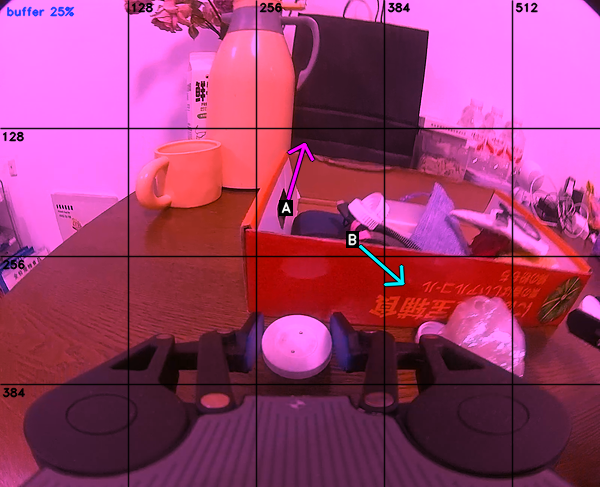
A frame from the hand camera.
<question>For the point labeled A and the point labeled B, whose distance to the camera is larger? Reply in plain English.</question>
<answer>Seen from the camera, of the point labeled A and the point labeled B the further one is the point labeled A.</answer>
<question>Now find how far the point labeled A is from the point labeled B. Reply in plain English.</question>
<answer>distance from the point labeled B to the point labeled A is roughly 417 millimeters</answer>
